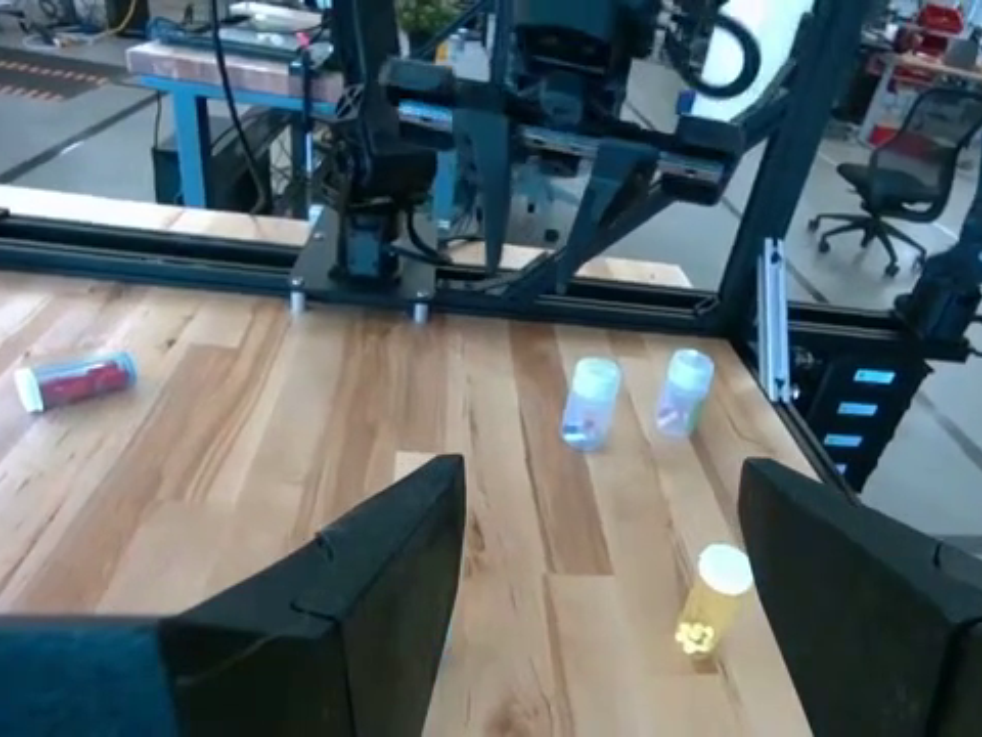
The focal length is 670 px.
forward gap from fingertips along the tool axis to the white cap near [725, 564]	18.0 cm.
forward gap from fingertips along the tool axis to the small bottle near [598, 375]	33.7 cm.
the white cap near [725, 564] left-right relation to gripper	Right.
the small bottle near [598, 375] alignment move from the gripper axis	Right: 1.9 cm, then down: 10.3 cm.
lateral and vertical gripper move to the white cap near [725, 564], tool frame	Right: 7.4 cm, then down: 14.5 cm.
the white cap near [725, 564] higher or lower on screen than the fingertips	Lower.
